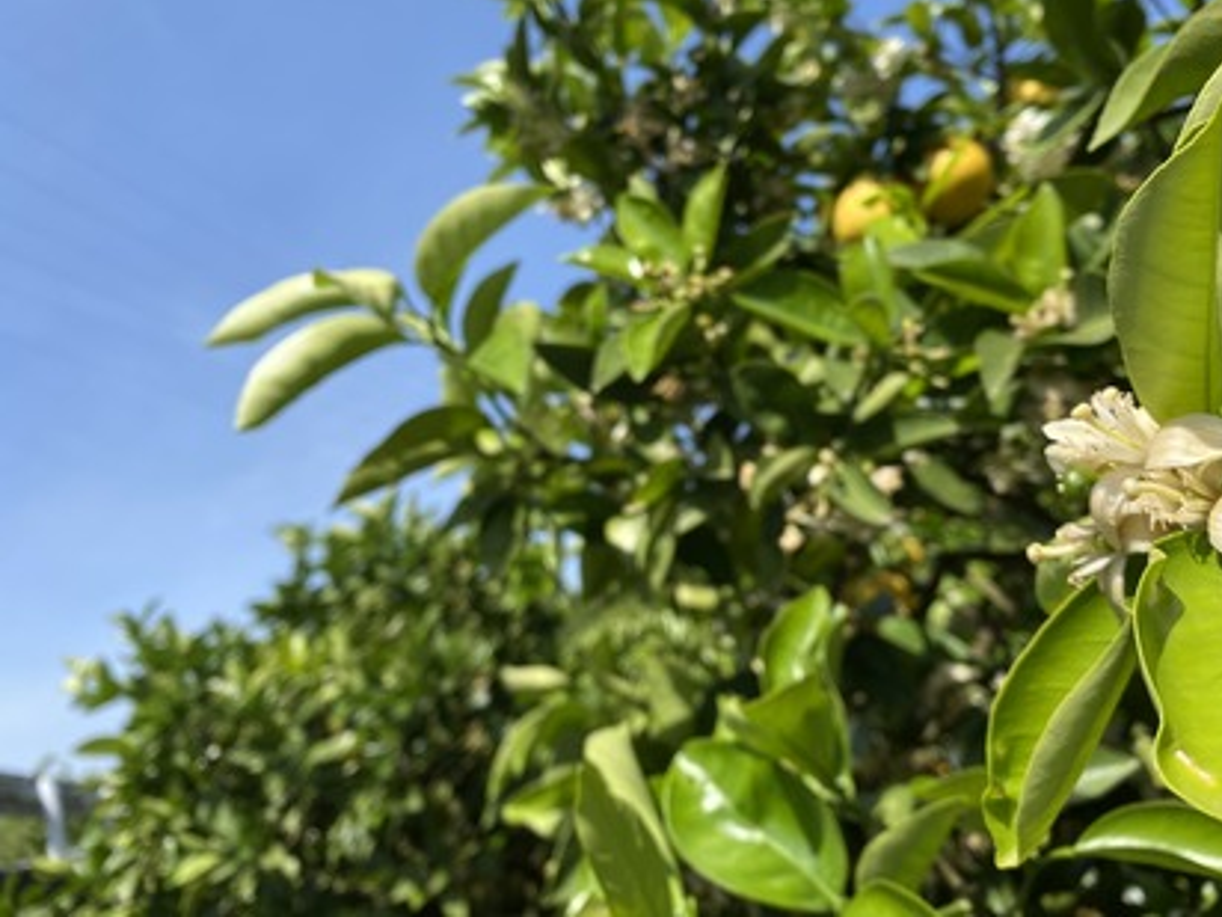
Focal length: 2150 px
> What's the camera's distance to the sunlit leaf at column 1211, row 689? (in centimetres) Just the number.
48.5
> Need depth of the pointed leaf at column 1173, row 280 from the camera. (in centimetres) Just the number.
53.1
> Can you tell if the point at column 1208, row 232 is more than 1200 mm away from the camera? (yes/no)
no
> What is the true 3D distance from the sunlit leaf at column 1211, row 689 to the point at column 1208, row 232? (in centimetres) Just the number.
11.4
